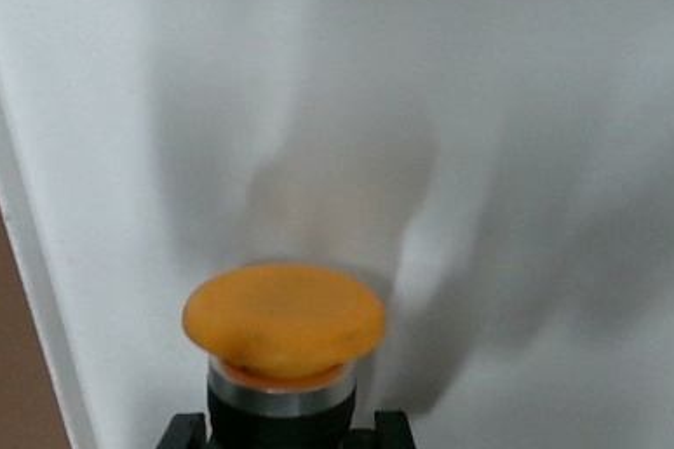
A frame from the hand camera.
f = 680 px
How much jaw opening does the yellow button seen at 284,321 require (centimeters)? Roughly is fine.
4 cm

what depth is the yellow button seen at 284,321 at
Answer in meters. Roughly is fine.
0.13 m

